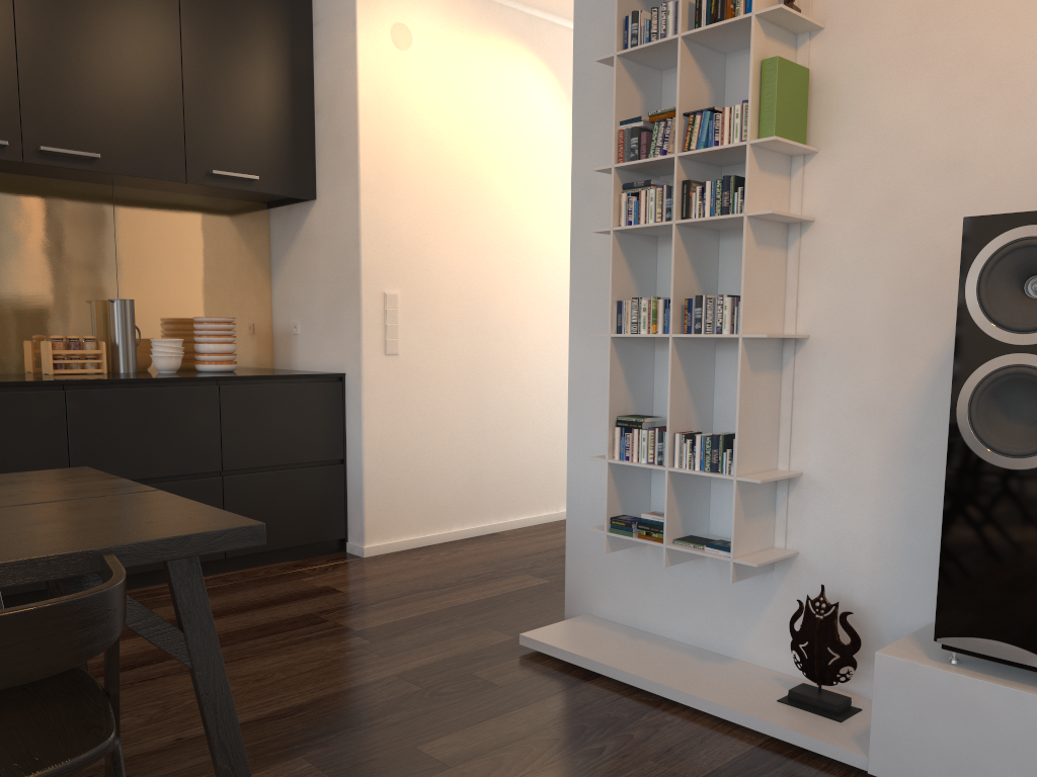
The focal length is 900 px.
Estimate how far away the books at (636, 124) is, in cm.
273.2
